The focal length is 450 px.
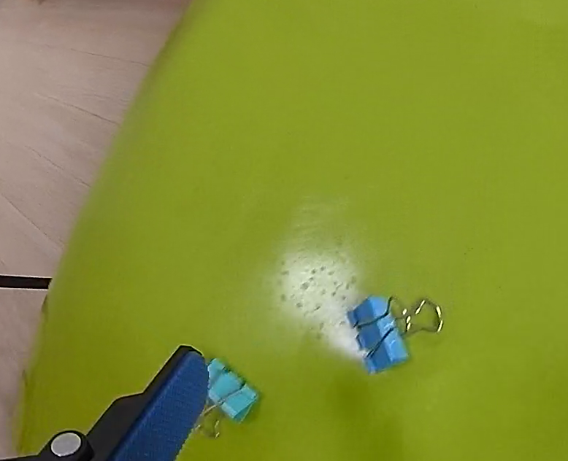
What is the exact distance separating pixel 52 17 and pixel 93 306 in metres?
1.295

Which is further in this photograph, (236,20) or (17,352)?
(17,352)

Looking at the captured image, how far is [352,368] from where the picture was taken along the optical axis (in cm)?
16.4

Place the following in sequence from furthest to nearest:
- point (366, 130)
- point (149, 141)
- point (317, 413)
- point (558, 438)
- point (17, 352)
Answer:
point (17, 352)
point (149, 141)
point (366, 130)
point (317, 413)
point (558, 438)

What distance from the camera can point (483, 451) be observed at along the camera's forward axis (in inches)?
5.38

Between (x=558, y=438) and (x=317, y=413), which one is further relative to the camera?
(x=317, y=413)

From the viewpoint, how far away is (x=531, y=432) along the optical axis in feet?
0.431

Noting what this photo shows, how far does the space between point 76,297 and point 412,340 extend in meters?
0.181

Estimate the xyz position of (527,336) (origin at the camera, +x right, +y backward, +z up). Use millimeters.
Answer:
(85, -141, -39)

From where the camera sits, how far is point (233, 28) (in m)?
0.235

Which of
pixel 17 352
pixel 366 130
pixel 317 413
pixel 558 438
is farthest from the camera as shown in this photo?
pixel 17 352

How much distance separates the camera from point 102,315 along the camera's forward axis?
220 millimetres

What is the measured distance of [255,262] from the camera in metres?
0.190

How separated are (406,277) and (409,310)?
0.041 ft

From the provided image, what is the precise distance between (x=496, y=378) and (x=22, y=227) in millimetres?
1032

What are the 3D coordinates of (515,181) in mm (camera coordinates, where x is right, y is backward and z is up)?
(88, -155, 19)

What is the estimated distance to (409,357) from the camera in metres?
0.156

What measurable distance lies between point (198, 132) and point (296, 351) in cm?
11.8

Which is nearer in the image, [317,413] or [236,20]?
[317,413]

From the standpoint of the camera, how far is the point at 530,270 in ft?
0.478

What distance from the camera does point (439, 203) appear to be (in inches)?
6.52

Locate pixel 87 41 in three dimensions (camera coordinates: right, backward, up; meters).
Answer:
(-0.522, -0.991, 0.460)

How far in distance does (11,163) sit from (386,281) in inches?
45.04
